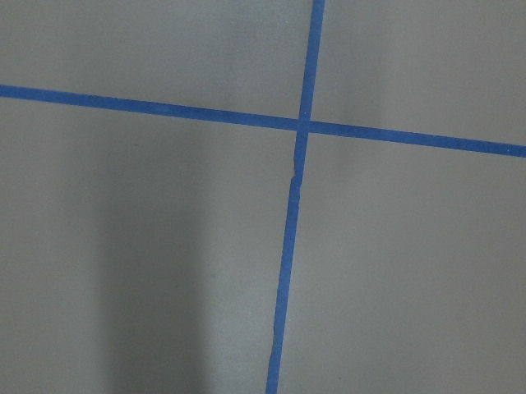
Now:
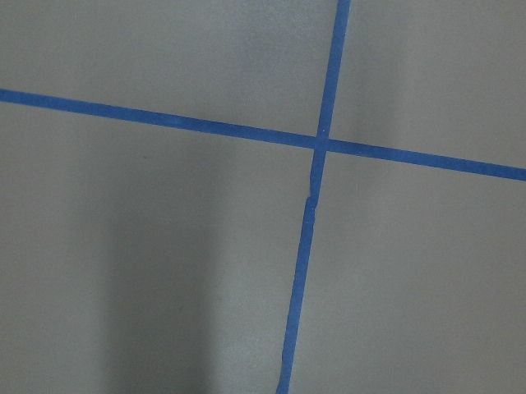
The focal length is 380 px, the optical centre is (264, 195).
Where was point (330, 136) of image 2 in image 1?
[312, 118]
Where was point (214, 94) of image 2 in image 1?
[199, 82]
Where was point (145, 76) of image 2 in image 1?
[133, 67]
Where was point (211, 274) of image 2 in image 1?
[204, 253]
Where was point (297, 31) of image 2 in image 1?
[277, 18]
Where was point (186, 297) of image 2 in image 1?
[180, 276]
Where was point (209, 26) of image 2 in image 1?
[191, 16]
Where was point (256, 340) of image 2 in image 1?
[249, 313]
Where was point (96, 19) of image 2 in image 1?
[83, 12]
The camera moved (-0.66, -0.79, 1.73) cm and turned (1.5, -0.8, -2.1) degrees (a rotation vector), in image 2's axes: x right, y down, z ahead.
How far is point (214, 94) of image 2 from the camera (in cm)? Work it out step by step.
In image 1: (199, 82)
Lens distortion: small
With the camera's turn undone = (199, 82) rotated by (-1.5, 0.8, 2.1) degrees = (209, 91)
Shift in x = 209 - 214 = -5 px, too small to triangulate
Depth by eye: about 30.6 cm
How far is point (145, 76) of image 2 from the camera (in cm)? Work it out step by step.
In image 1: (133, 67)
Lens distortion: small
With the camera's turn undone = (133, 67) rotated by (-1.5, 0.8, 2.1) degrees = (145, 74)
Shift in y = 74 - 76 = -2 px, too small to triangulate
Depth by eye: about 30.4 cm
